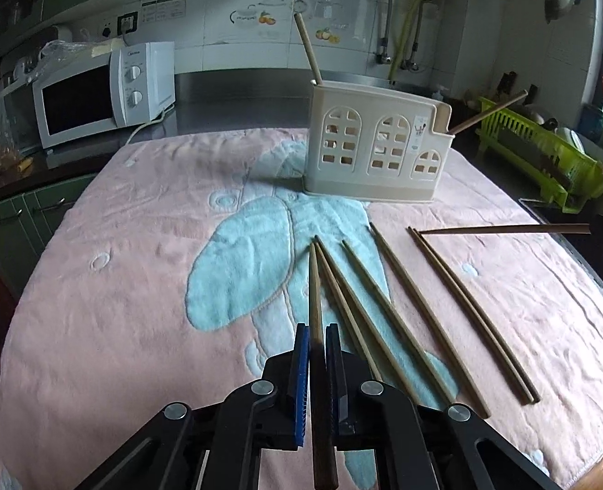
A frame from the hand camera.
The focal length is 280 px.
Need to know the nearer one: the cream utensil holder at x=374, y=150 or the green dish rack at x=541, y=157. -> The cream utensil holder.
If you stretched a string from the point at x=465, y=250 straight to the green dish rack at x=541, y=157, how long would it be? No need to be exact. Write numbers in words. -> Fifty-five centimetres.
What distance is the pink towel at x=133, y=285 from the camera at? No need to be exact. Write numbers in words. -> Twenty-three centimetres.
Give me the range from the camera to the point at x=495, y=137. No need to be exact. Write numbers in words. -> Sixty-nine centimetres.
